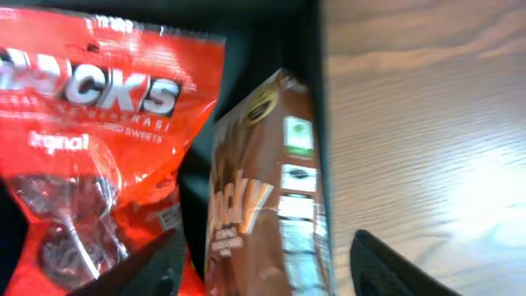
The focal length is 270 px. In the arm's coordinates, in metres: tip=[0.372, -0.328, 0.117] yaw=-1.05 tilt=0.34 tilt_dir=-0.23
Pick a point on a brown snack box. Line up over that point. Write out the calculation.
Brown snack box: pixel (267, 238)
Where the gripper would land: (248, 207)
Error right in the image ~ 0.007 m
Error up in the image ~ -0.011 m
Image right, in the arm's axes = (cos(yaw), sin(yaw)) = (cos(-1.05), sin(-1.05)) = (0.498, -0.867)
Image up, in the arm's axes = (-sin(yaw), cos(yaw)) = (0.867, 0.498)
Move = error right * image right + error up * image up = 0.007 * (0.498, -0.867) + (-0.011) * (0.867, 0.498) = (-0.006, -0.012) m
New position = tip + move = (0.372, -0.328) + (-0.006, -0.012) = (0.366, -0.340) m
Distance to move = sqrt((-0.006)**2 + (-0.012)**2) = 0.013 m
Lined up to begin with (within 0.02 m)? 0.013 < 0.02, so yes
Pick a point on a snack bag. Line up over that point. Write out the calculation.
Snack bag: pixel (110, 81)
Where the gripper would land: (248, 207)
Error right in the image ~ -0.060 m
Error up in the image ~ 0.058 m
Image right, in the arm's axes = (cos(yaw), sin(yaw)) = (cos(-1.05), sin(-1.05)) = (0.498, -0.867)
Image up, in the arm's axes = (-sin(yaw), cos(yaw)) = (0.867, 0.498)
Move = error right * image right + error up * image up = -0.060 * (0.498, -0.867) + 0.058 * (0.867, 0.498) = (0.020, 0.081) m
New position = tip + move = (0.372, -0.328) + (0.020, 0.081) = (0.392, -0.247) m
Distance to move = sqrt(0.020**2 + 0.081**2) = 0.083 m
Lined up to begin with (within 0.02 m)? 0.083 >= 0.02, so no
